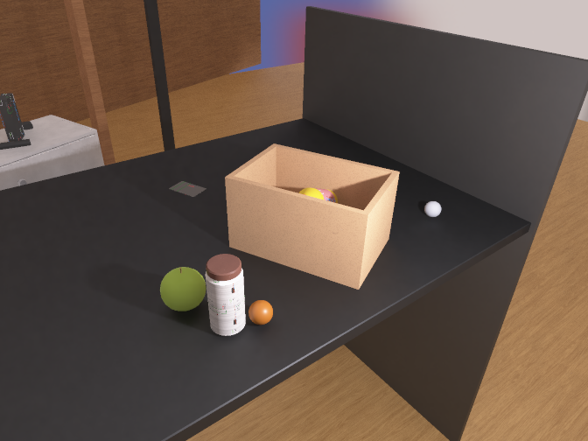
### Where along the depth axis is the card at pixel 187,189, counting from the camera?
1216 millimetres

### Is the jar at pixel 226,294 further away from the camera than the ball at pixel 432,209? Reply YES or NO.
NO

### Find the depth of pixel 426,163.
1320 millimetres

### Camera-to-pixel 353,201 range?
1021 millimetres

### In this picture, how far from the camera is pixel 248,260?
960 millimetres

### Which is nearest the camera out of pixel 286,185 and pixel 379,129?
Pixel 286,185

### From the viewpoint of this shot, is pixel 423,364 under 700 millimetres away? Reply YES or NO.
NO

